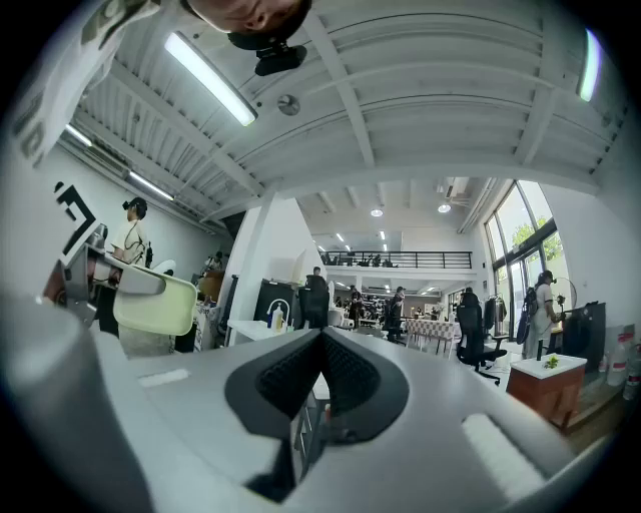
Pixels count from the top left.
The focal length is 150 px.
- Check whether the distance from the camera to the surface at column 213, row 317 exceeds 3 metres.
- no
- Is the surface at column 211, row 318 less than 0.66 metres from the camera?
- no
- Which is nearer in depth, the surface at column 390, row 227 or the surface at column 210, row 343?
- the surface at column 210, row 343
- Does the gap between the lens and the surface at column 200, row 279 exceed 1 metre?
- yes
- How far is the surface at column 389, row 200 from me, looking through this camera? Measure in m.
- roughly 6.24 metres
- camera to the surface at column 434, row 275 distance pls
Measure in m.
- roughly 5.41 metres
